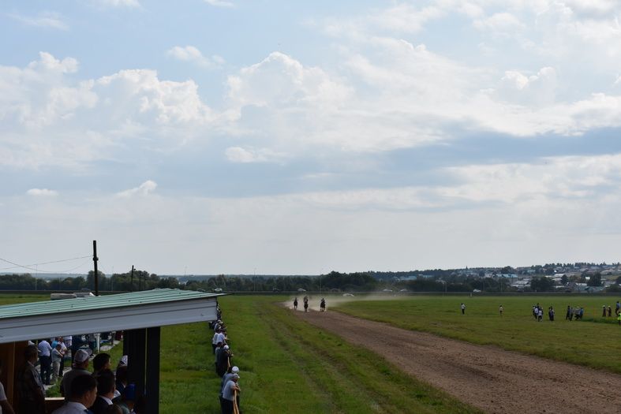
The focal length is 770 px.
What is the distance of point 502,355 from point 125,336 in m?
25.3

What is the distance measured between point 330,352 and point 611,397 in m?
14.4

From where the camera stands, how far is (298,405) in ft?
69.5

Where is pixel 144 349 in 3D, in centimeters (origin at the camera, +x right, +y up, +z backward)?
(-247, -212, -1141)

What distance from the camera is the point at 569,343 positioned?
40.7 m

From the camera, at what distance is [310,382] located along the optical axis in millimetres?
25734

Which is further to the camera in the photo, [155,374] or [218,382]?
[218,382]

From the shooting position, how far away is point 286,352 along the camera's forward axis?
35625mm

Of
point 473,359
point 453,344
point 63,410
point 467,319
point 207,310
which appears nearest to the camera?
point 63,410

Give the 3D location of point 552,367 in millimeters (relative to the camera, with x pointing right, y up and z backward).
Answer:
(9818, -6524, -31219)

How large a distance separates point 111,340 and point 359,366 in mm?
14642

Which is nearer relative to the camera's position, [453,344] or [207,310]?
[207,310]

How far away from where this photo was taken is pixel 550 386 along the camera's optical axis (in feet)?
86.3

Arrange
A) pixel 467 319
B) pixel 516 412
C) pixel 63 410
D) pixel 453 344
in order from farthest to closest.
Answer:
pixel 467 319 > pixel 453 344 > pixel 516 412 > pixel 63 410

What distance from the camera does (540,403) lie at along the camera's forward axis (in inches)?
900

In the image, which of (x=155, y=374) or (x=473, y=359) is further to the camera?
(x=473, y=359)

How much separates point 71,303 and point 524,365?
2523cm

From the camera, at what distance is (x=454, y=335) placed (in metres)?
46.2

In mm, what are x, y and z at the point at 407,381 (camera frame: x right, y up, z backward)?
(3337, -5996, -26484)

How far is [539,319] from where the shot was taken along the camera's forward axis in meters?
63.1

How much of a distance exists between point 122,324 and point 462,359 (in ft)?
91.2

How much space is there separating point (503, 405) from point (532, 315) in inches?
2103

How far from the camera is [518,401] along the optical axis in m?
23.1
